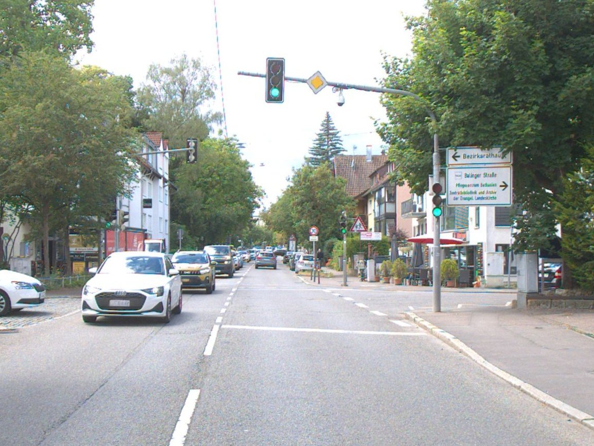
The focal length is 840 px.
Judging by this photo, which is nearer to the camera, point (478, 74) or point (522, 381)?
point (522, 381)

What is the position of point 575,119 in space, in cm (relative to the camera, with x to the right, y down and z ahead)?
(800, -284, 2430)

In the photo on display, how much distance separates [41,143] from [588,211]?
56.6ft

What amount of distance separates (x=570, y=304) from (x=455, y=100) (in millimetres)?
6288

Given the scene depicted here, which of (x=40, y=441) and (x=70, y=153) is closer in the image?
(x=40, y=441)

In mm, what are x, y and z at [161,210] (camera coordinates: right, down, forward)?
(-12121, -1076, 74421)

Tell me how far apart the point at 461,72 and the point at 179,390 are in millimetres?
12919

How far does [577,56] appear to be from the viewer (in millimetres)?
20407

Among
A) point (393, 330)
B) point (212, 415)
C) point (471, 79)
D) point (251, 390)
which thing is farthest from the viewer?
point (471, 79)

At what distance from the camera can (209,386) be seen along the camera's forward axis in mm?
9497

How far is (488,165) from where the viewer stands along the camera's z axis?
20774 millimetres

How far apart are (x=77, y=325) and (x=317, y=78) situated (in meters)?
8.43

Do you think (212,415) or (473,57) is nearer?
(212,415)

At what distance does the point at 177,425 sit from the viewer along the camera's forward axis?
730cm

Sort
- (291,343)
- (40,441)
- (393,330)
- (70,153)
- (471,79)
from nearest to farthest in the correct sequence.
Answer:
(40,441), (291,343), (393,330), (471,79), (70,153)

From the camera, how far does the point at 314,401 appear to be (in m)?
8.82

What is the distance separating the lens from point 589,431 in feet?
25.3

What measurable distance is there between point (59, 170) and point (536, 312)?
16.1 meters

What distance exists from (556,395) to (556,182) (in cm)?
1270

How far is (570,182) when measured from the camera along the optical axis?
20.7 m

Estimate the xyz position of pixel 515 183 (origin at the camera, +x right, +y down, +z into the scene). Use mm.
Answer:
(5600, -954, 21580)

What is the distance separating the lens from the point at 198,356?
12028mm

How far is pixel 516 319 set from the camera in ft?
61.5
